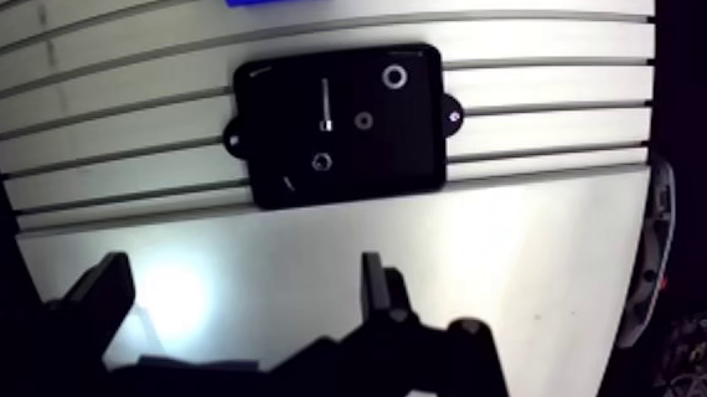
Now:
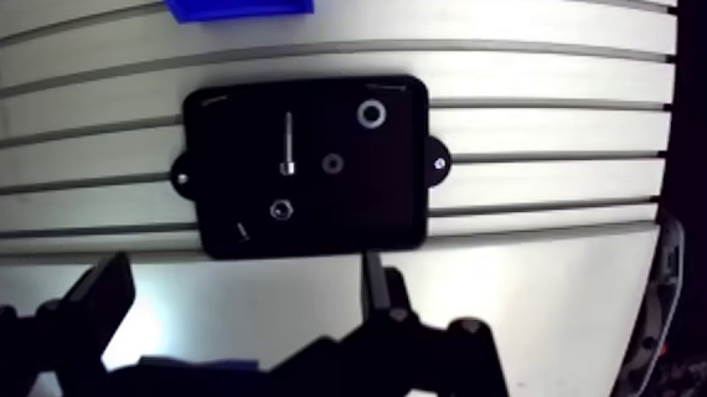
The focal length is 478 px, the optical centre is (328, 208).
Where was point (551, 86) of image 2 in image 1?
[546, 47]
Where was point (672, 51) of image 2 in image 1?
[652, 12]
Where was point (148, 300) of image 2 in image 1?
[198, 254]
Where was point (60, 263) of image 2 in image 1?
[119, 227]
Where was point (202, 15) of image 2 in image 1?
[249, 0]
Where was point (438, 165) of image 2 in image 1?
[453, 118]
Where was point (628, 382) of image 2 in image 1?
[633, 315]
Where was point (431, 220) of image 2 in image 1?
[449, 166]
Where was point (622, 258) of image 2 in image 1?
[617, 197]
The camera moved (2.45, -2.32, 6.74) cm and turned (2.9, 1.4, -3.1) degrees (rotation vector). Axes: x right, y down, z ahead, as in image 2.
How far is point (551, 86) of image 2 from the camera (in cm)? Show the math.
In image 1: (546, 47)
Lens distortion: too large to triangulate
Depth by eye ~ 38.1 cm
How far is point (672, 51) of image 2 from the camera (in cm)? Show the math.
In image 1: (652, 12)
Lens distortion: too large to triangulate
Depth by eye ~ 36.2 cm
